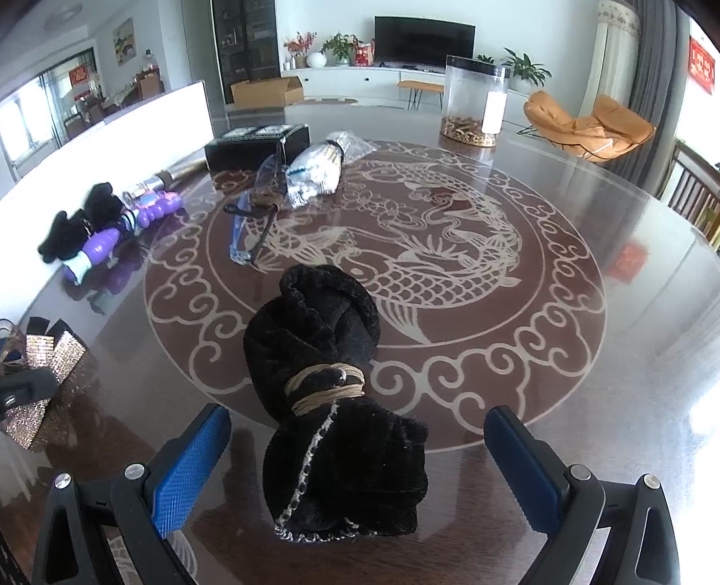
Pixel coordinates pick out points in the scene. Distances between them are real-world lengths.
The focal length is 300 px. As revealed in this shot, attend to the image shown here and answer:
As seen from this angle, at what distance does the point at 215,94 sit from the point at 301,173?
386.0 centimetres

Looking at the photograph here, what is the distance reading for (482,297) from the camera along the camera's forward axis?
0.16 meters

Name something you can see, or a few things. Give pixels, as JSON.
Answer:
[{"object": "clear jar", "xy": [472, 102]}, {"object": "clear bag", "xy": [316, 175]}]

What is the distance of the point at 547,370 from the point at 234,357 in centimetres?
15.6

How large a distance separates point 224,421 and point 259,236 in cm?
13.4

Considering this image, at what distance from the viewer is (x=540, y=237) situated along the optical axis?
0.20 meters

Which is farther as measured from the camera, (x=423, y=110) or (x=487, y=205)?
(x=423, y=110)

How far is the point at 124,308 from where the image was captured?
0.16 m

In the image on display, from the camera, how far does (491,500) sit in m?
0.09

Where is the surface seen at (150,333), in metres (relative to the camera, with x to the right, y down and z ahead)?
(-0.122, 0.021, 0.143)

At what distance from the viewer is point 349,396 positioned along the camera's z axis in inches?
3.53

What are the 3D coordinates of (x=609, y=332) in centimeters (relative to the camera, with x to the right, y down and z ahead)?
(16.0, 2.1, 14.2)

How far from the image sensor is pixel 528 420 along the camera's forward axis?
4.36 inches

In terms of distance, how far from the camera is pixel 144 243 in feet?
0.67

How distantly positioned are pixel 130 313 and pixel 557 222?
339mm

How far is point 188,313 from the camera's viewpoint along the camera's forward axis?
15.2 cm

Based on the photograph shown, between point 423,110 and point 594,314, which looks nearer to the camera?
point 594,314

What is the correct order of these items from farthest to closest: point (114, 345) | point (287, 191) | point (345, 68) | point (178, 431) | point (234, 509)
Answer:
point (345, 68), point (287, 191), point (114, 345), point (178, 431), point (234, 509)
